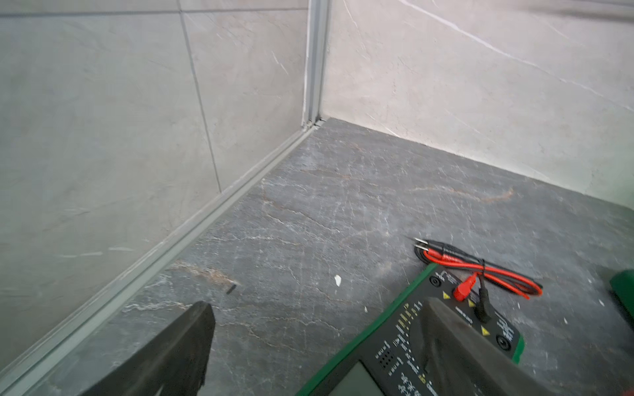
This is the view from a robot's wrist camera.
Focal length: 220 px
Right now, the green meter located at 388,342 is 10 cm from the gripper tips.
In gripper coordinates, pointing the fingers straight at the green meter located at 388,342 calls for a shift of 5 cm right and 7 cm down.
